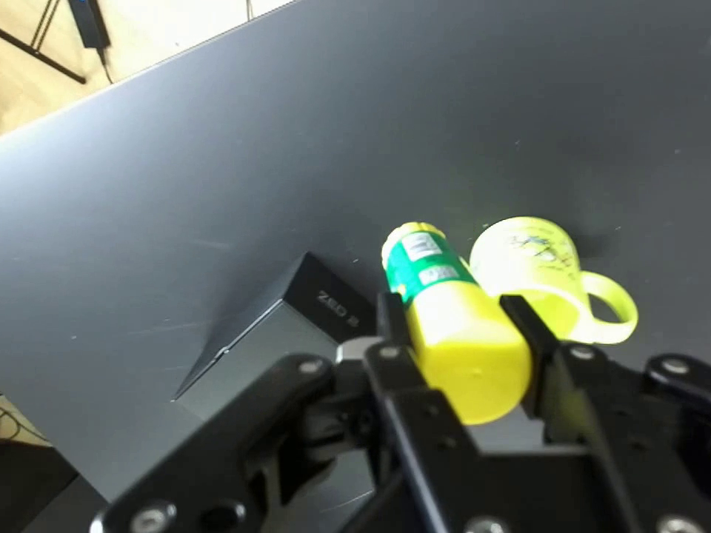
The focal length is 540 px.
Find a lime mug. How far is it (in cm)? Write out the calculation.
Pixel: (526, 255)
Endpoints: (480, 234), (635, 327)
Size in pixels = √((635 − 480)² + (327 − 234)²) = 181 px
Actual size ≈ 13.3 cm
Depth = focal length × actual size ÷ size in pixels = 540 × 13.3 ÷ 181 = 39.7 cm
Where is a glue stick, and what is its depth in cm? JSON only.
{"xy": [461, 333], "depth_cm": 14.1}
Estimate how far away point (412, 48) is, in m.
0.38
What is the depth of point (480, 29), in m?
0.37
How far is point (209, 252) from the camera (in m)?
0.53
